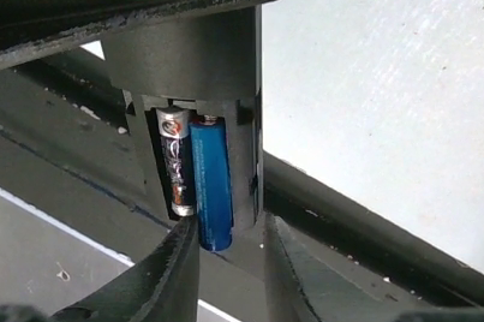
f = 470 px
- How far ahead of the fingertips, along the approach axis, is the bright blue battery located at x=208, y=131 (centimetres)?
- Around 0.7 cm forward.
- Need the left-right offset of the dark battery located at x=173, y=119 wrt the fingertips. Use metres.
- From here, 0.016 m to the left.
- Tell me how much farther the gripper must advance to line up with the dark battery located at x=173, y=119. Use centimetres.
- About 1.0 cm along the axis.
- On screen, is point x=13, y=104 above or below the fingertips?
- Point x=13, y=104 appears above the fingertips in the frame.
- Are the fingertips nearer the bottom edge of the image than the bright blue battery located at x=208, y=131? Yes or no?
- Yes.
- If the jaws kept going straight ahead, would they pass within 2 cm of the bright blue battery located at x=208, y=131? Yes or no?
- No
